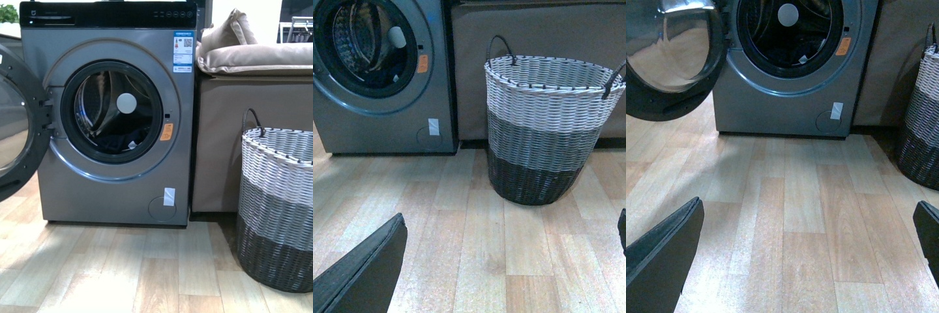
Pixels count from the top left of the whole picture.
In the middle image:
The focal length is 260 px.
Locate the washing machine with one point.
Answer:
(380, 124)

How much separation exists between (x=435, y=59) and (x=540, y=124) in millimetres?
471

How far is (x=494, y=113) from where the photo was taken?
0.750 m

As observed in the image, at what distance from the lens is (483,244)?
75.3cm

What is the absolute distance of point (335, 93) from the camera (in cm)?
103.7

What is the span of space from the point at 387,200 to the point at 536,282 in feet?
1.903

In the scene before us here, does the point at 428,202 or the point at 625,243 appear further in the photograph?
the point at 428,202

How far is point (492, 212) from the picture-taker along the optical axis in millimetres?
867

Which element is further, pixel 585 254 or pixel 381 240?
pixel 585 254

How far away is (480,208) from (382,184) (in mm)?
406

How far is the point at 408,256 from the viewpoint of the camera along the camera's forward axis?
0.727m

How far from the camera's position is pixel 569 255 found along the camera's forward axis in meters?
0.700

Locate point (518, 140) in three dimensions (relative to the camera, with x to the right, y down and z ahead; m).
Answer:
(0.144, -0.047, 0.763)

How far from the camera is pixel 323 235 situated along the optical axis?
819 millimetres

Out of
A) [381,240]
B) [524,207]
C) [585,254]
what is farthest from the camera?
[524,207]

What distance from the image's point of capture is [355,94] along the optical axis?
103.7 centimetres

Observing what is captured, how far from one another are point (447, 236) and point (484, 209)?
161 millimetres

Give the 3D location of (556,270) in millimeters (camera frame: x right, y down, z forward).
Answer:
(226, 299, 658)
